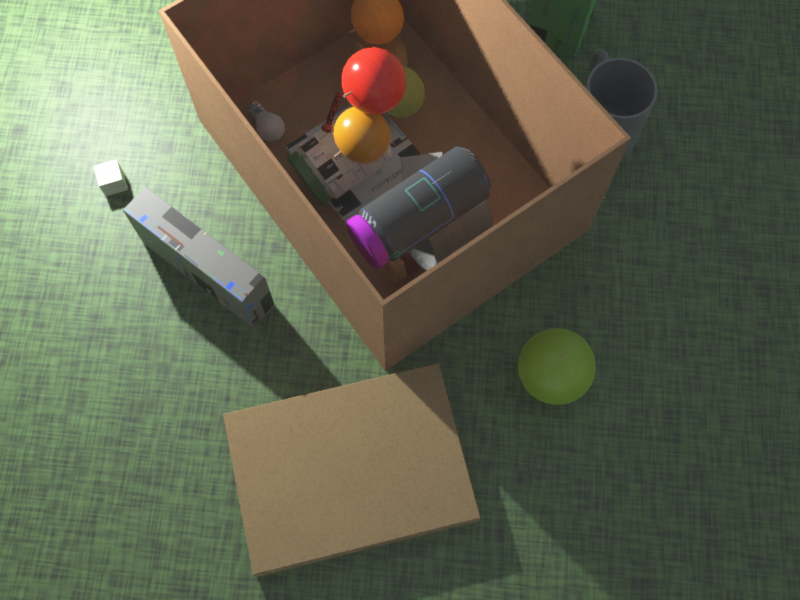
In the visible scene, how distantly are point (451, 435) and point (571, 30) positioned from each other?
528 mm

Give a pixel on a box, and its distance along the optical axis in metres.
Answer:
(200, 257), 1.035 metres

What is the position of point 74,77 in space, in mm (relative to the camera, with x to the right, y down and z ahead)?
(-415, -283, 1217)

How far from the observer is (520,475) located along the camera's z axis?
3.427 ft

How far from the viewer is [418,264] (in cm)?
105.8

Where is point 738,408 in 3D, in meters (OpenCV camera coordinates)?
(0.380, 0.122, 1.071)

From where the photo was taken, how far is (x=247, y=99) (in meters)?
1.203

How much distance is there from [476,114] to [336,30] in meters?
0.209

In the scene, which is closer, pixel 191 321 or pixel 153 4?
pixel 191 321

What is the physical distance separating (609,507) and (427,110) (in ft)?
1.729

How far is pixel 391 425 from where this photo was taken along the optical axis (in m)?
1.033

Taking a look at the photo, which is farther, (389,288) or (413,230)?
(389,288)

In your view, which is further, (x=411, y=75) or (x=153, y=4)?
(x=153, y=4)

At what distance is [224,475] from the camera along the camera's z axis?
1.044 m

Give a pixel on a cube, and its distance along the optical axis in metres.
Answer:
(110, 178), 1.136 metres

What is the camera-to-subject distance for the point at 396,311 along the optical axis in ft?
3.021

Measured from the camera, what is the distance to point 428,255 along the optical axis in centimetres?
106.1

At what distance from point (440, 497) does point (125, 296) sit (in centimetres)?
43.4

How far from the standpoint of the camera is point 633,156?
1.180m
